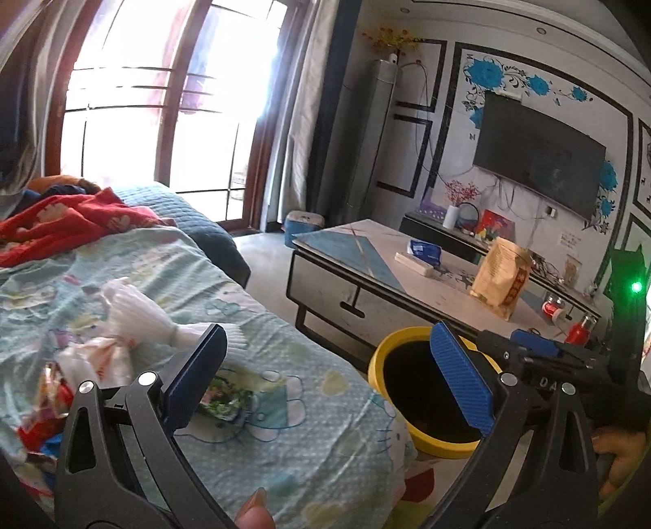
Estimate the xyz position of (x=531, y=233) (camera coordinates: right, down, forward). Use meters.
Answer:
(1.796, -0.226, 1.628)

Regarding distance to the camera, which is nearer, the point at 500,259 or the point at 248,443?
the point at 248,443

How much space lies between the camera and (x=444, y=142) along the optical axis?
6.468 feet

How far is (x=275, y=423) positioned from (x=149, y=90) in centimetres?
179.1

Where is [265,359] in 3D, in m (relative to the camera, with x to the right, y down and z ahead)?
(-0.065, 0.107, 0.251)

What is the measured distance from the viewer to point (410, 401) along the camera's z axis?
489 millimetres

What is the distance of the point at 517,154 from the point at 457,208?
775 millimetres

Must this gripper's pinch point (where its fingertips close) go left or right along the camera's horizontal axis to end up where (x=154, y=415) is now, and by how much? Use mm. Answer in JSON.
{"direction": "left", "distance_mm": 45}

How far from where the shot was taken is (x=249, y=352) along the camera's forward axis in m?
0.26

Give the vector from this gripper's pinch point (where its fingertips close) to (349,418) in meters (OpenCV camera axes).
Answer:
(0.023, 0.114, 0.071)

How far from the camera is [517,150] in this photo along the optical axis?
150.8 cm

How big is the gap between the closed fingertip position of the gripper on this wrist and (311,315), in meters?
1.06

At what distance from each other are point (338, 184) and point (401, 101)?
3.664 ft

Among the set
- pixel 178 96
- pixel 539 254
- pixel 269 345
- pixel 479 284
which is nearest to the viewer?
pixel 269 345

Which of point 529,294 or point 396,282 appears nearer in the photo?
point 396,282

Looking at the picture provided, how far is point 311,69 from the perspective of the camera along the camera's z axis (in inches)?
59.46

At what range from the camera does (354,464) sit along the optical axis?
15.7cm

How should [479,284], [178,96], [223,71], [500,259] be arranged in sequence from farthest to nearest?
[223,71] → [178,96] → [479,284] → [500,259]

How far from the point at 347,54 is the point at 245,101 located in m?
1.01

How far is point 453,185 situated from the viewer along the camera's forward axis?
1891 mm

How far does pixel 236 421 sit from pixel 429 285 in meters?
0.81

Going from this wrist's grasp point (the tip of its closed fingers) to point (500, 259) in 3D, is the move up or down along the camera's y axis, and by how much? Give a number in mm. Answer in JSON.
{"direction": "up", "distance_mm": 38}

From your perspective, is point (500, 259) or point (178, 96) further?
point (178, 96)

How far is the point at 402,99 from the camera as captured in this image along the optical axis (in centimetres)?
208.1

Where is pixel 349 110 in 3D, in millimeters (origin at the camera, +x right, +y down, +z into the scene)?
(224, -1378, 2021)

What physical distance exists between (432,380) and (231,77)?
6.791ft

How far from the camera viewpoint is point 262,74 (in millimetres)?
1557
